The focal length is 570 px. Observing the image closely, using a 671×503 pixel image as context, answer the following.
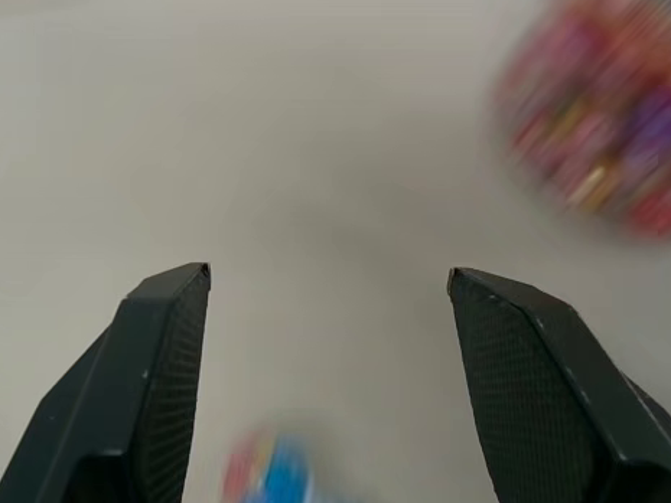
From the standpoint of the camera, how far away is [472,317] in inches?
3.85

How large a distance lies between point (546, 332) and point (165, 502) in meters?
0.052

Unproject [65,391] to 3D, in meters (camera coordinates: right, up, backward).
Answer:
(-0.032, -0.017, -0.065)

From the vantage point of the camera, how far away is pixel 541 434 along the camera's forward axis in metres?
0.071

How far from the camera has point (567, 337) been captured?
7.3 centimetres

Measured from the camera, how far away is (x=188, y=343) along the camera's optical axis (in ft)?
0.260

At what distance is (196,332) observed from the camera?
0.281ft

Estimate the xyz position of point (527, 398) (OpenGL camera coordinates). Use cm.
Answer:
(2.4, -1.9, -7.5)

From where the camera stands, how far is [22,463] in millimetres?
58

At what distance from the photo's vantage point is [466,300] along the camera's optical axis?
100mm

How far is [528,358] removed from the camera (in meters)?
0.074

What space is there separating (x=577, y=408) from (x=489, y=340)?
25mm

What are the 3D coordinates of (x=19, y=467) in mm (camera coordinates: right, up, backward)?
(-34, -23, -58)

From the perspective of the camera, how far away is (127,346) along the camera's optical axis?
0.067 metres
